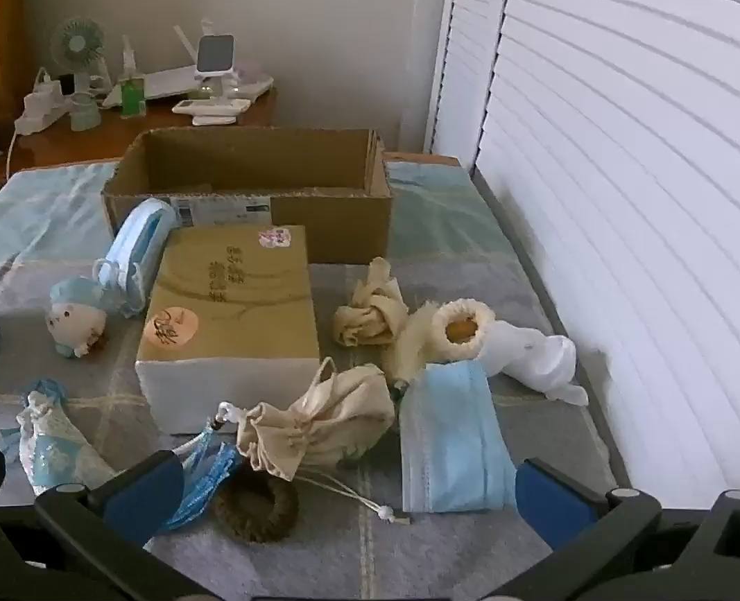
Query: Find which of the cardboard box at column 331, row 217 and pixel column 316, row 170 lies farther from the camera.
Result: pixel column 316, row 170
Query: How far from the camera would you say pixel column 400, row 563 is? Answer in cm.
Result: about 22.9 cm
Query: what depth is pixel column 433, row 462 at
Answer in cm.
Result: about 24.6 cm
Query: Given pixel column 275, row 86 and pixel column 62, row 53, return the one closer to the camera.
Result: pixel column 62, row 53
